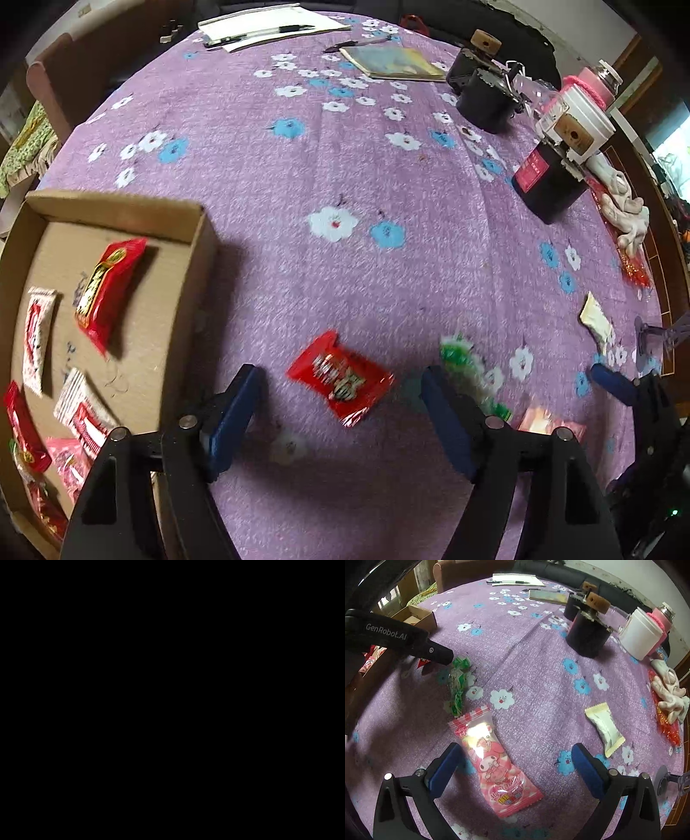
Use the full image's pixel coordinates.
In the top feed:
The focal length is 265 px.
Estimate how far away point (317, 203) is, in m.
0.146
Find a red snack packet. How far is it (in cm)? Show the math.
Location: (340, 379)
Endpoints: (307, 346), (374, 405)
Apparent size = √((374 - 307)² + (405 - 346)²) = 89 px
Real size ≈ 4.2 cm
Distance = focal length × real size / apparent size = 265 × 4.2 / 89 = 12.5 cm
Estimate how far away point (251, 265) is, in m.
0.132
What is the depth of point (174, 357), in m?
0.090
